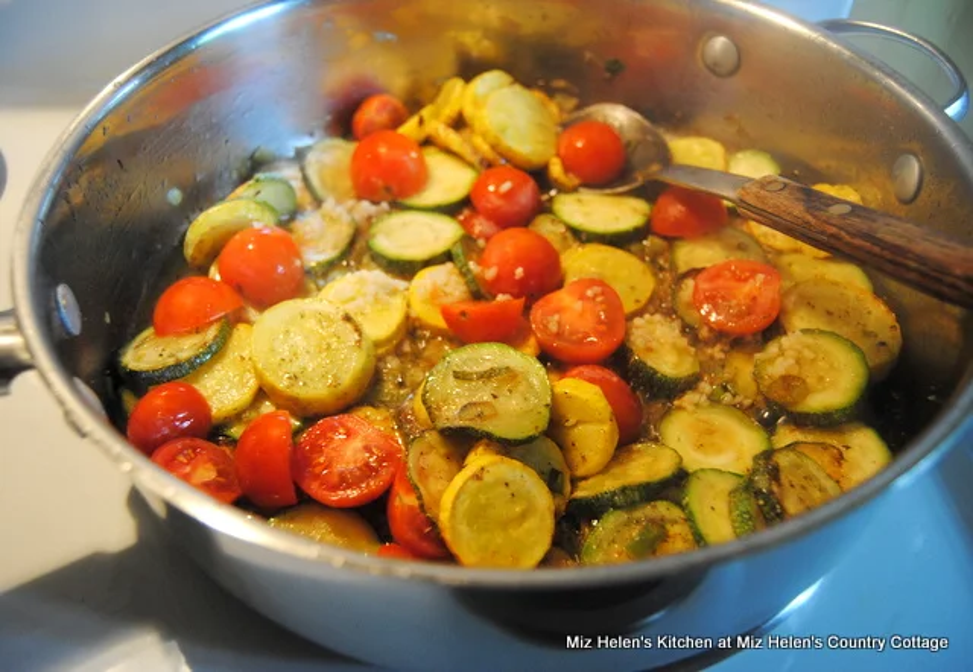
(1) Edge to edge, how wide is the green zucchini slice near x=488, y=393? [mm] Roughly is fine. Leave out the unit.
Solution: 41
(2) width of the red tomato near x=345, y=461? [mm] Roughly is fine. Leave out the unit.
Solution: 30
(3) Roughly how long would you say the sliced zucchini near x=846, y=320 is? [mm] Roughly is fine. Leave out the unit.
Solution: 46
